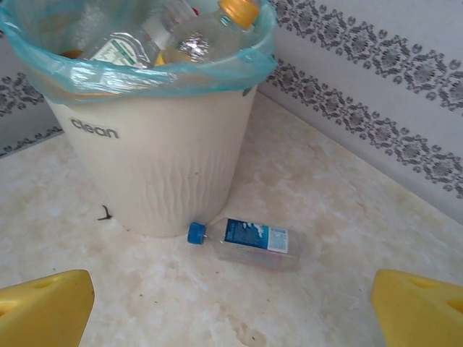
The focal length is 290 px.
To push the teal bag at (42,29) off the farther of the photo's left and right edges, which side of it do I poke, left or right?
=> Left
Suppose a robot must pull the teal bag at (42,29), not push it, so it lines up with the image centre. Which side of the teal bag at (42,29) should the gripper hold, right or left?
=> Right
